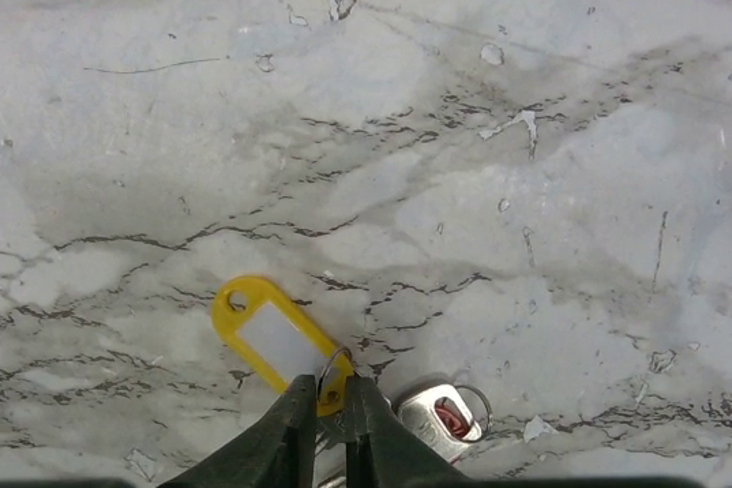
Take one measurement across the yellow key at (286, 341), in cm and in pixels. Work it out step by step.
Physical size ≈ 2.3 cm
Opposite edges: (258, 373), (309, 318)
Size in pixels = √((309 − 258)² + (373 − 318)²) = 75 px
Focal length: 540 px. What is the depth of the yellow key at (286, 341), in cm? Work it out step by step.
Depth = focal length × physical size / size in pixels = 540 × 2.3 / 75 = 16.6 cm
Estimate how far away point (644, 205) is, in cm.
15.1
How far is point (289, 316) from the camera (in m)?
0.15
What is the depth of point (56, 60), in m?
0.14
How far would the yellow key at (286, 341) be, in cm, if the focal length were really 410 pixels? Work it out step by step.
Depth = focal length × physical size / size in pixels = 410 × 2.3 / 75 = 12.6 cm
